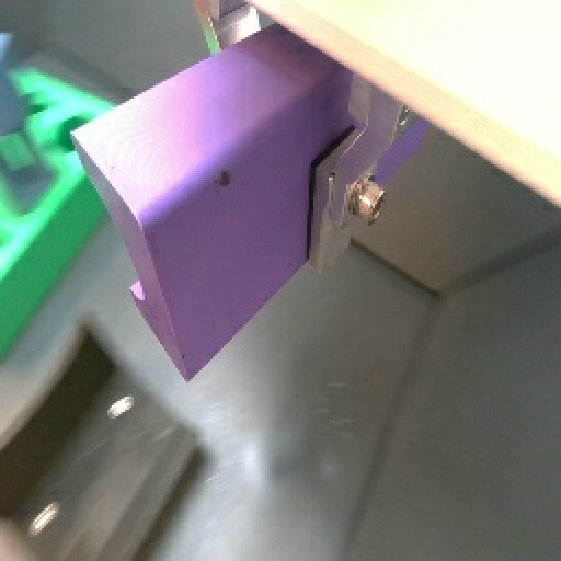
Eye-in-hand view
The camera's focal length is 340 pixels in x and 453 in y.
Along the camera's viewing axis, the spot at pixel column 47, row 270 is 33.7 centimeters out.
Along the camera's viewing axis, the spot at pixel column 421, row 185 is 31.6 centimeters out.
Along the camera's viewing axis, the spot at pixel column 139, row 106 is 9.2 centimeters out.
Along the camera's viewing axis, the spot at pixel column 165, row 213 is 7.9 centimeters out.
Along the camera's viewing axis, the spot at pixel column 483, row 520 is 19.7 centimeters out.
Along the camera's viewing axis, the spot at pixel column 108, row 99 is 47.5 centimeters out.
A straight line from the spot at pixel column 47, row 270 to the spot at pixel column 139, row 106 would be 31.1 centimeters long.
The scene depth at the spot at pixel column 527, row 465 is 19.8 centimeters.
